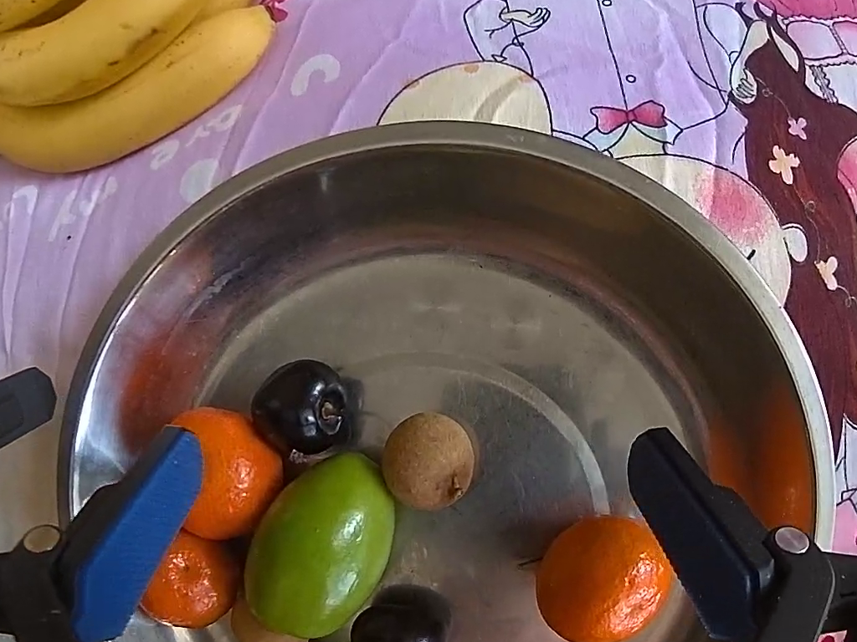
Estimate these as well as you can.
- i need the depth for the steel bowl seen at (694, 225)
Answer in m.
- 0.120 meters
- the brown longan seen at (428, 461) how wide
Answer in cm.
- 2.7 centimeters
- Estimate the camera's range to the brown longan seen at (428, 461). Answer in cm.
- 12.6 centimeters
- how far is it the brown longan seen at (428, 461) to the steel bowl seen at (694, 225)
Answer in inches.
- 3.7 inches
